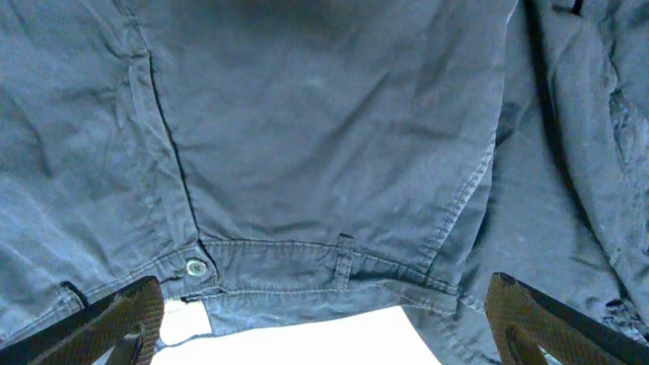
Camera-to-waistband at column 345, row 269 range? 245 millimetres
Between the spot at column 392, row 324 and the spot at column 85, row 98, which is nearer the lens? The spot at column 85, row 98
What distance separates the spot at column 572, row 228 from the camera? 247 millimetres
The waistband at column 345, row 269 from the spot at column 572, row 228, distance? 175 millimetres
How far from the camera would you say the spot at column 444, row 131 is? 226 millimetres
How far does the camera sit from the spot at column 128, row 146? 218 millimetres
